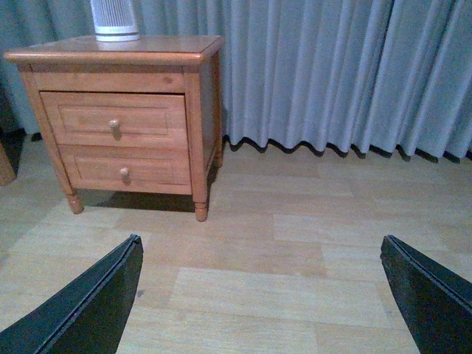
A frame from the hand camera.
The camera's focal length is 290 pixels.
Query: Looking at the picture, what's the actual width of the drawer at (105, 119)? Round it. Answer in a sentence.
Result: The width of the drawer at (105, 119) is 13 cm.
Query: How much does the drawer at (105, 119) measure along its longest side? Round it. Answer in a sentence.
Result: A ruler laid along the drawer at (105, 119) would read about 36 cm.
